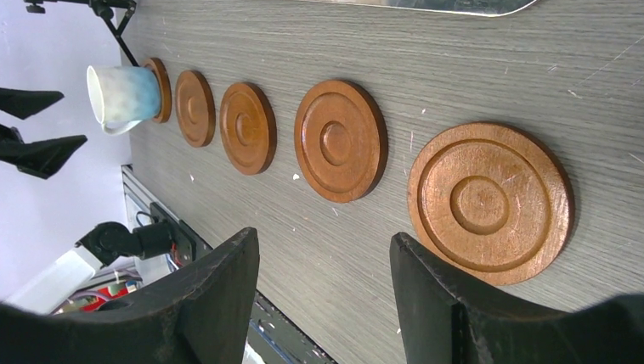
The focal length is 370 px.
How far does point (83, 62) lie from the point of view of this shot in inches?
31.3
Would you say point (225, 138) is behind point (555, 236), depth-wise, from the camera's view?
Yes
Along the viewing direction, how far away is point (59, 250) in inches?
35.2
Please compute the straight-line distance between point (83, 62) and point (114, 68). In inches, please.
11.2
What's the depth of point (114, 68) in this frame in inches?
23.1
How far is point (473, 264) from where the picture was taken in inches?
9.9
